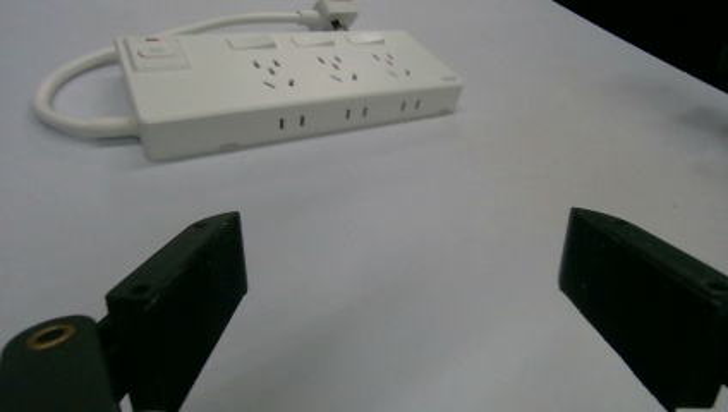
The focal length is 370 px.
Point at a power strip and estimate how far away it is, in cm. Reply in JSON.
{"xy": [284, 81], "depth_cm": 22.1}
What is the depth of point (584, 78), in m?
0.40
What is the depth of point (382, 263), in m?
0.18
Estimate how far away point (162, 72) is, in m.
0.20
